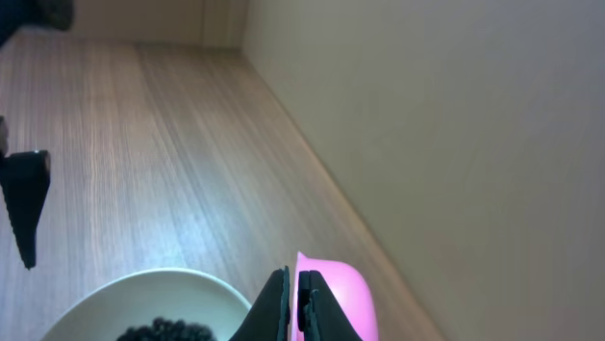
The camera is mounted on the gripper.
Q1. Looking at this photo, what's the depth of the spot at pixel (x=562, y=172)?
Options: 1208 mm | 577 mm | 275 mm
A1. 275 mm

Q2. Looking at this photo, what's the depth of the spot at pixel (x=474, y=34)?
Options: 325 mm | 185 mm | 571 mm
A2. 325 mm

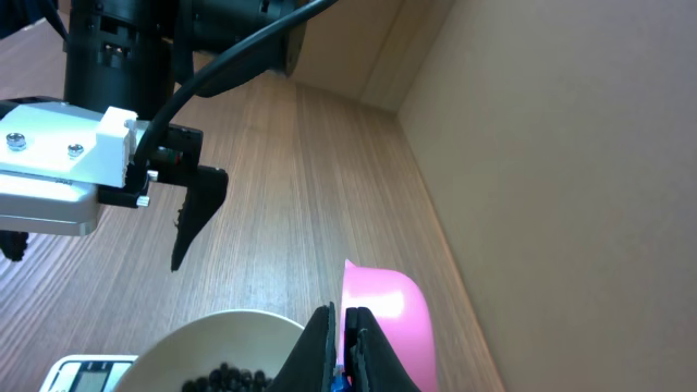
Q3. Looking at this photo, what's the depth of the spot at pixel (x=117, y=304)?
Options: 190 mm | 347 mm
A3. 347 mm

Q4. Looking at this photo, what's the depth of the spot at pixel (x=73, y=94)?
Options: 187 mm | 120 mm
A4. 187 mm

